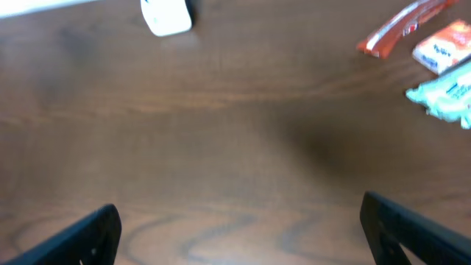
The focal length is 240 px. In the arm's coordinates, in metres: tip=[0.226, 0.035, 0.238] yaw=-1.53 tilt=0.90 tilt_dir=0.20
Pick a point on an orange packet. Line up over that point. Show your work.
Orange packet: at (442, 51)
Spot straight below the gripper: (270, 238)
Error right in the image ≈ 0.260 m
Error up in the image ≈ 0.241 m
Image right, in the arm's axes = (cos(yaw), sin(yaw)) = (cos(-1.53), sin(-1.53)) = (0.041, -0.999)
Image up, in the arm's axes = (-sin(yaw), cos(yaw)) = (0.999, 0.041)
Move = error right · image right + error up · image up = 0.260 · (0.041, -0.999) + 0.241 · (0.999, 0.041) = (0.251, -0.250) m
New position = tip + move = (0.226, 0.035) + (0.251, -0.250) = (0.477, -0.215) m
Distance to move = √(0.251² + (-0.250)²) = 0.354 m
Lined up before moving (within 0.02 m)? 0.354 ≥ 0.02, so no
